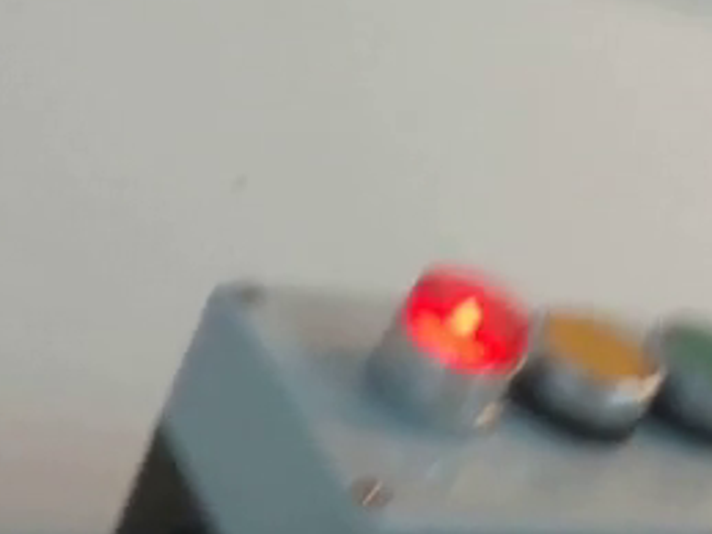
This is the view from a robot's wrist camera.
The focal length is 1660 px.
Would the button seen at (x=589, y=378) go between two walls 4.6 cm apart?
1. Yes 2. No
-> 1
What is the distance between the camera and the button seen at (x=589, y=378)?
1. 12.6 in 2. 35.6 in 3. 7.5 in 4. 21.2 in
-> 1
